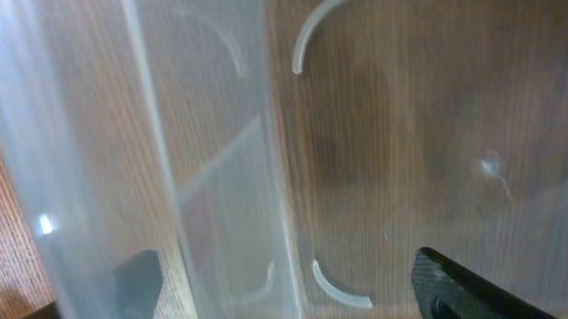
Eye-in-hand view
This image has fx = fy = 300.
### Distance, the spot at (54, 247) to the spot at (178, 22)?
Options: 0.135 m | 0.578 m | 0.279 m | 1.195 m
0.135 m

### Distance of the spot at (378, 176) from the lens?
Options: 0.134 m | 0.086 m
0.134 m

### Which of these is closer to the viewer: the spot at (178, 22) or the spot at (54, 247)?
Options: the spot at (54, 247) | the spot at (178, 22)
the spot at (178, 22)

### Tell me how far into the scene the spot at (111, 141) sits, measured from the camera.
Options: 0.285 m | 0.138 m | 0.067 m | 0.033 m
0.138 m

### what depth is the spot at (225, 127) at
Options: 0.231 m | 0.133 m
0.133 m

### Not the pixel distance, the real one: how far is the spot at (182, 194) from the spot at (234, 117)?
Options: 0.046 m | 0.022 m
0.046 m

